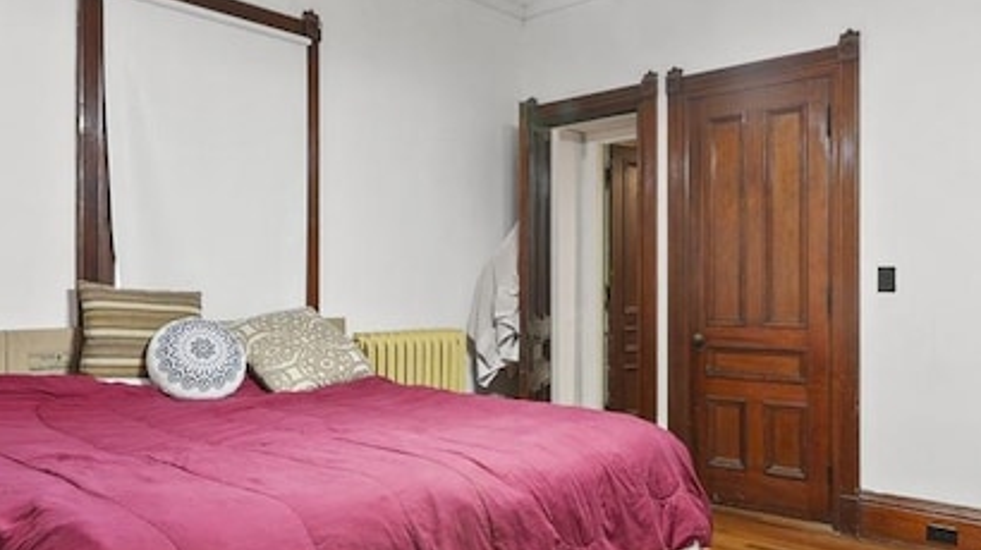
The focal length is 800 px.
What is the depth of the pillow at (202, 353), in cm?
277.3
